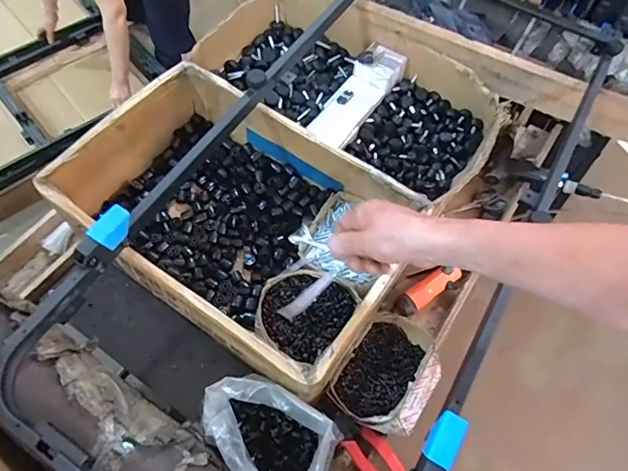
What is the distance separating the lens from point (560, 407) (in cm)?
166.8

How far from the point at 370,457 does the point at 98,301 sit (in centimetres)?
51.8

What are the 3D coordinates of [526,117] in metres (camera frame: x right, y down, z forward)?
(0.510, -0.283, 1.090)

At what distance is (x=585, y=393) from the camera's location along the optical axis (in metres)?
1.593

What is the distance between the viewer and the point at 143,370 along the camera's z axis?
2.520 feet

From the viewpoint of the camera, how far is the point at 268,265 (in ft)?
2.622

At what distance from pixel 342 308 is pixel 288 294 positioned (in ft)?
0.294

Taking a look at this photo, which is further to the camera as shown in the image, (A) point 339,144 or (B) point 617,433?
(B) point 617,433

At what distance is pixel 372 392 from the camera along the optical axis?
72.3 cm

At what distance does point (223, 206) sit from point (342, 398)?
407mm

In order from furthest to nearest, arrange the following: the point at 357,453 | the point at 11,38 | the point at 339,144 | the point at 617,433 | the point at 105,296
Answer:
the point at 11,38
the point at 617,433
the point at 339,144
the point at 105,296
the point at 357,453

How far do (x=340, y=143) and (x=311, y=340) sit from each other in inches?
15.67

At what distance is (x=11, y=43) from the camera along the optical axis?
1805 mm

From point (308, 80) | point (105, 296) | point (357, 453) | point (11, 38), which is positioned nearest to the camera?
point (357, 453)

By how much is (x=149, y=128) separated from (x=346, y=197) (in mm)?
377

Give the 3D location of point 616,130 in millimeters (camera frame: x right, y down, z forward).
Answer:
(622, -216, 937)

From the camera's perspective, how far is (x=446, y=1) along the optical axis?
0.960 m

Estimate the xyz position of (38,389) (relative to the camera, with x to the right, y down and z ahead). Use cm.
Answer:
(-33.0, 18.4, 54.5)

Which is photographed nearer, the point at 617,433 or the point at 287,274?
the point at 287,274

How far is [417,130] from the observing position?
3.163 ft

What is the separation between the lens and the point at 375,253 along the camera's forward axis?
1.651 ft

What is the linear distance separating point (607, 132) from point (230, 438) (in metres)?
0.941

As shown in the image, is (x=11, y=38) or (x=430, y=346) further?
(x=11, y=38)
